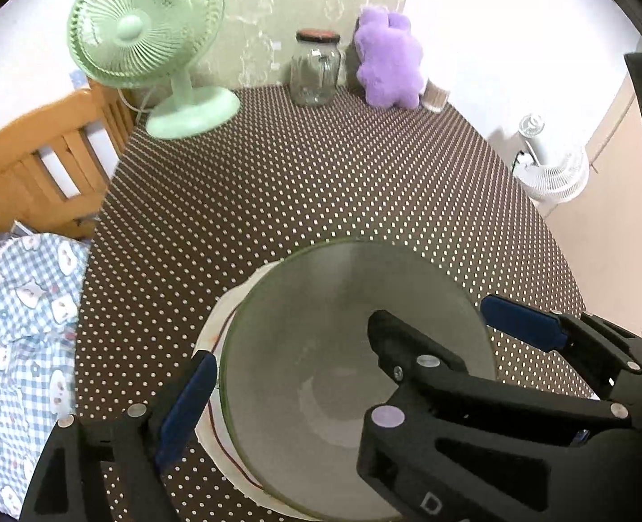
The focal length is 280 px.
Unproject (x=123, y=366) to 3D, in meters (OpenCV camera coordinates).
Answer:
(-0.182, 0.094, 0.192)

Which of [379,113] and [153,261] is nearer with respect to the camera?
[153,261]

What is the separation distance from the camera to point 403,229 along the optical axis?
12.20 inches

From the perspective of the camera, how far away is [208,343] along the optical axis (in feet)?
0.592

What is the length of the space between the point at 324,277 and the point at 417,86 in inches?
19.80

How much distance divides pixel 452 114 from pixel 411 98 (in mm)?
145

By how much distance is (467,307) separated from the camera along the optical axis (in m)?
0.122

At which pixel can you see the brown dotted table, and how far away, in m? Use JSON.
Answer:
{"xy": [306, 182], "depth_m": 0.330}

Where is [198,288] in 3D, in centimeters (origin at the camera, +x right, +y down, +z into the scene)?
(-11.6, 2.5, 24.3)

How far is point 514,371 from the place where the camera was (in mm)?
235

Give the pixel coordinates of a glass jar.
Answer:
[315,70]

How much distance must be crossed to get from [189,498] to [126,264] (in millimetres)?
241

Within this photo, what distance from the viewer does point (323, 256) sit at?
4.94 inches

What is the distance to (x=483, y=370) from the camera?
0.109 meters

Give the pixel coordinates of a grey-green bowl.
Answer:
(306, 308)

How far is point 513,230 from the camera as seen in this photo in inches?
13.62

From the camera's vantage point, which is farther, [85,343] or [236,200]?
[236,200]

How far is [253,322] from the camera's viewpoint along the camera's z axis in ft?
0.347

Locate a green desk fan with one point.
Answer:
[144, 29]

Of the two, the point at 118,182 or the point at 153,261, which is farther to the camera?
the point at 118,182

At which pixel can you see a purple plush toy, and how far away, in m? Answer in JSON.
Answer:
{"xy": [389, 63], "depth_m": 0.399}

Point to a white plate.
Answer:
(225, 317)

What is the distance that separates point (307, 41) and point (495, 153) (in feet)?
1.372
